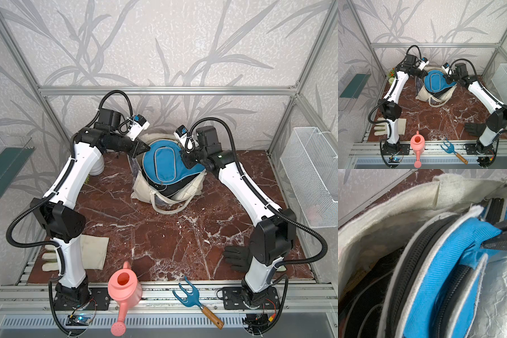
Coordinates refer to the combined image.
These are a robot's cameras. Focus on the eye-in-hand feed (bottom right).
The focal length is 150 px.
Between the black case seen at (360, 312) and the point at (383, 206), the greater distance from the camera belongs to the black case seen at (360, 312).
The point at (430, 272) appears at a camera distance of 9.3 centimeters.
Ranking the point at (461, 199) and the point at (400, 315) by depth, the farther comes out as the point at (461, 199).
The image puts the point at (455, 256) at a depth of 11.0 centimeters.
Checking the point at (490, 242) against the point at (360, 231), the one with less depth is the point at (360, 231).
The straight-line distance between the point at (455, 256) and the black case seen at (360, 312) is 18.0 centimeters.
